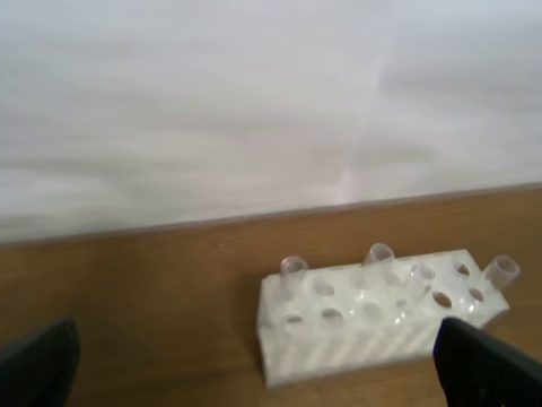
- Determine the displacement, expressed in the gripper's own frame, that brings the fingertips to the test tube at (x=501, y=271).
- right 26.5 centimetres, down 17.9 centimetres and forward 28.2 centimetres
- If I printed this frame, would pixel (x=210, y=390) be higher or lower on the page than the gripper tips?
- lower
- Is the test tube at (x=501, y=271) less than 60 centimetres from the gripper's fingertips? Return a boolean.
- true
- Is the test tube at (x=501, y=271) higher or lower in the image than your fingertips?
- higher
